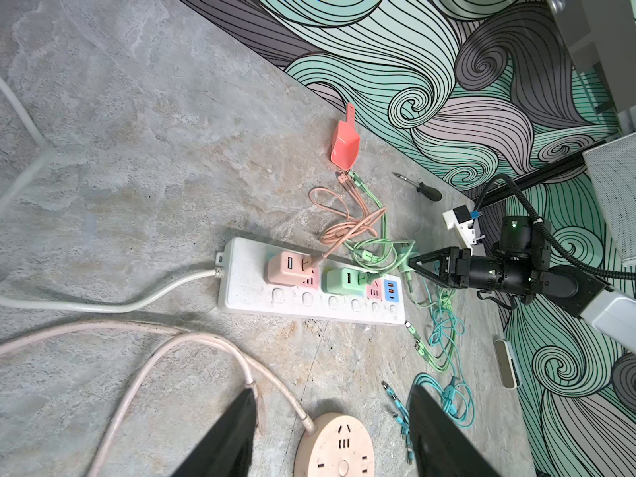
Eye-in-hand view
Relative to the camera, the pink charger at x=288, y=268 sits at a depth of 0.288 m.
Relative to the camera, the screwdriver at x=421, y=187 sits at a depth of 0.660 m.
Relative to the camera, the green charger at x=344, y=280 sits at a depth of 0.330 m.
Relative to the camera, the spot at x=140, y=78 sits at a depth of 0.344 m.
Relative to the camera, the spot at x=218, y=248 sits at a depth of 0.331 m.
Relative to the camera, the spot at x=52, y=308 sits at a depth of 0.221 m.
